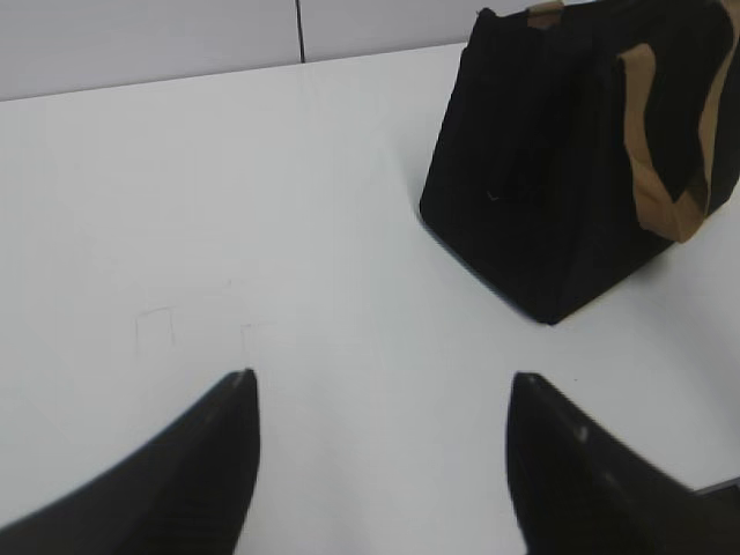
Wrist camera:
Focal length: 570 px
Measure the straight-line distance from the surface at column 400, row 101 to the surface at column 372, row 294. 297 millimeters
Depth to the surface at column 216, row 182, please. 581 millimeters
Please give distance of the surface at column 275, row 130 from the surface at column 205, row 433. 583 millimeters
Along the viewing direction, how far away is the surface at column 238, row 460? 104 millimeters
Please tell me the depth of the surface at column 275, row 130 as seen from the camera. 641 millimeters
